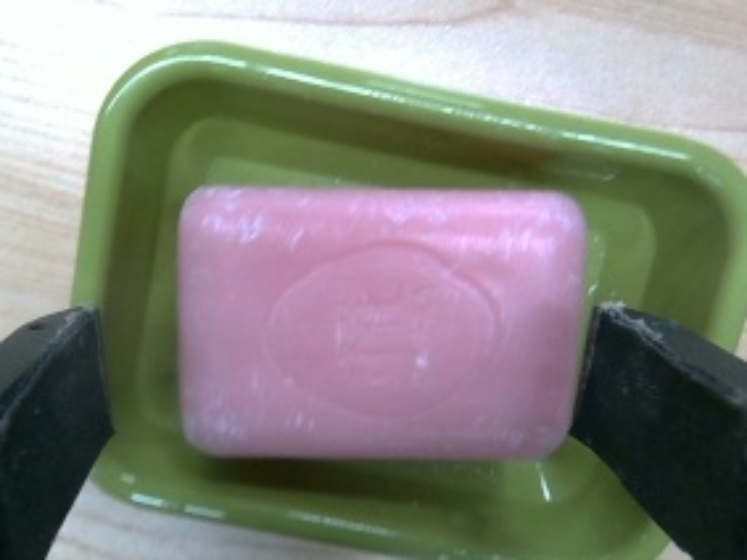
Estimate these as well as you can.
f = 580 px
what's the real distance the pink soap bar at (384,302) to the green soap dish at (230,114)
(in mm)
Answer:
52
How long is the pink soap bar at (384,302) from one end to the other (mm)?
Answer:
65
Depth-wise, which is further back, the pink soap bar at (384,302) or the green soap dish at (230,114)?
Answer:
green soap dish
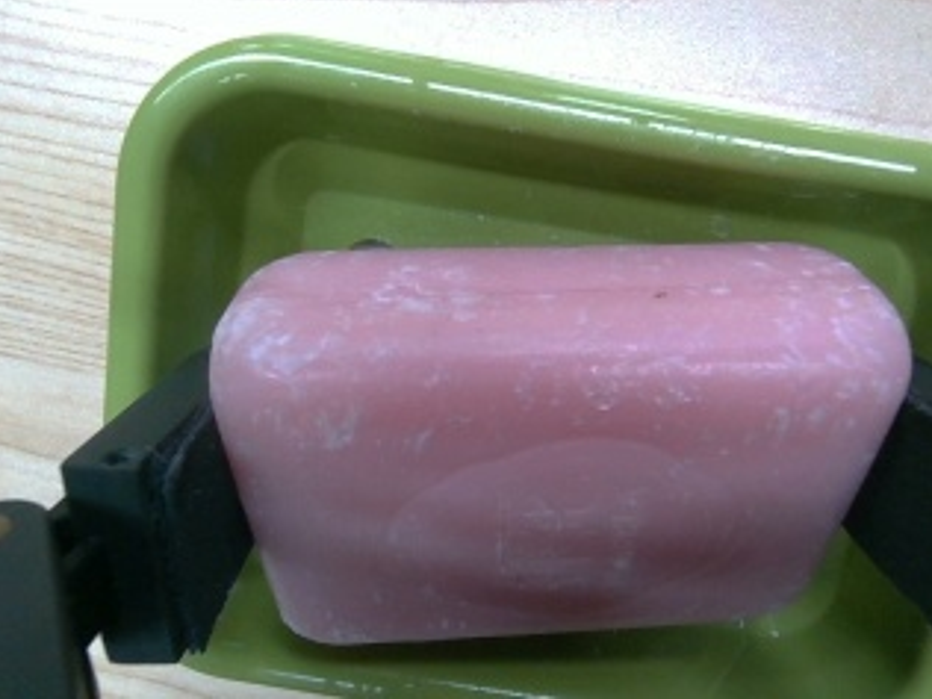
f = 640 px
what's the real distance the pink soap bar at (553,435) to the green soap dish at (311,145)
(in mm)
Answer:
63
Depth-wise, which is further back, the green soap dish at (311,145) or the pink soap bar at (553,435)?
Answer:
green soap dish
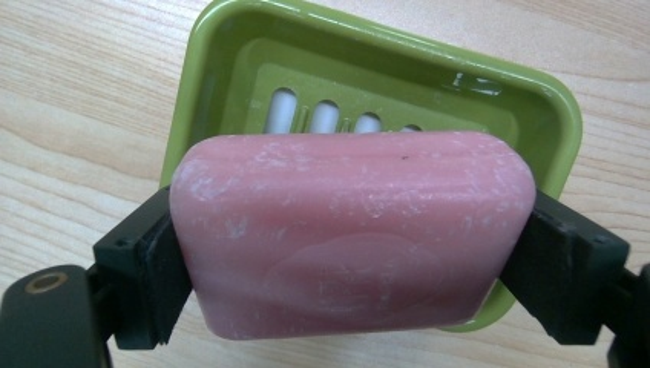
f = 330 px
what's the real distance the pink soap bar at (348,232) to the green soap dish at (272,45)
(in mm)
Answer:
85
Depth-wise, which is further back, the green soap dish at (272,45) or the pink soap bar at (348,232)?
Answer:
green soap dish
